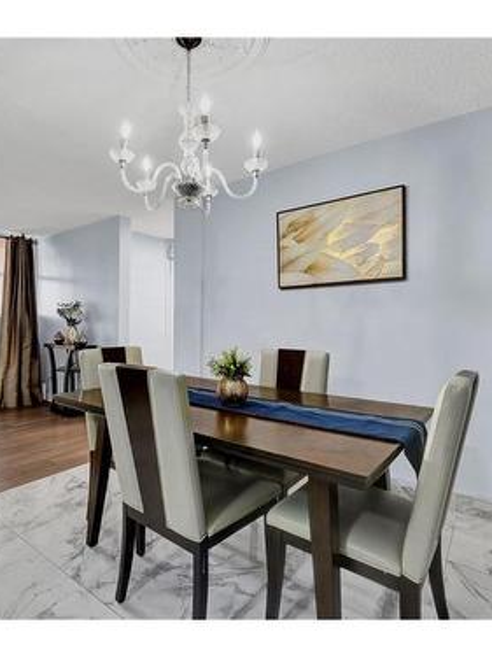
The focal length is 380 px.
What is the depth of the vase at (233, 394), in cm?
177.0
